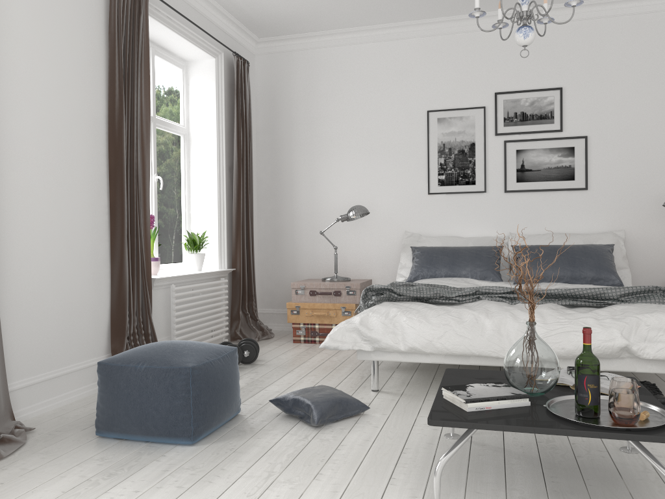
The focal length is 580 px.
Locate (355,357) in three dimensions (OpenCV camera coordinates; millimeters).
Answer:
(183, 856, 4562)

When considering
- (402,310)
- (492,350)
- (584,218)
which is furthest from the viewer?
(584,218)

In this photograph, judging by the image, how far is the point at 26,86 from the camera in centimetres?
309

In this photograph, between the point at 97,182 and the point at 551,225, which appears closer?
the point at 97,182

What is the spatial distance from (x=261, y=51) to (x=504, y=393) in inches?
192

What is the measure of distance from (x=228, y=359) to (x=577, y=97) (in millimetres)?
4073

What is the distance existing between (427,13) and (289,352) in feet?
10.9

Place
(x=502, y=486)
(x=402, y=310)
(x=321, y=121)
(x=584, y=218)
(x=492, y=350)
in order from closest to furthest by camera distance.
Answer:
(x=502, y=486) < (x=492, y=350) < (x=402, y=310) < (x=584, y=218) < (x=321, y=121)

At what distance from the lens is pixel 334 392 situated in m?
3.06

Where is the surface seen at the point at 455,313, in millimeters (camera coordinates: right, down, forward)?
(717, 372, 3353)

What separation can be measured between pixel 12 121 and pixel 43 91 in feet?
1.01

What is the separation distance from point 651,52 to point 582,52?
567 millimetres

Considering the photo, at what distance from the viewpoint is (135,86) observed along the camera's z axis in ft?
12.8

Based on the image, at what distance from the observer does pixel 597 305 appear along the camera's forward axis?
3467 mm

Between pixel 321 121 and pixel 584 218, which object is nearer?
pixel 584 218

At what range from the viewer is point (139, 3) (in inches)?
155

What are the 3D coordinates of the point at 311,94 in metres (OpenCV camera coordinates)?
(-0.22, -1.59, 5.90)

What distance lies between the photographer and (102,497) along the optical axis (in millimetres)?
2106

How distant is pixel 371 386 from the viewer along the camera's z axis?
365 centimetres

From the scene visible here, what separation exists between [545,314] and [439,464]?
155 cm

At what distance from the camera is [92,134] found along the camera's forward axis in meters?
3.60

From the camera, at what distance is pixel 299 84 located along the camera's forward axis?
5.93 meters

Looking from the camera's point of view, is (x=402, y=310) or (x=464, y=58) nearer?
(x=402, y=310)
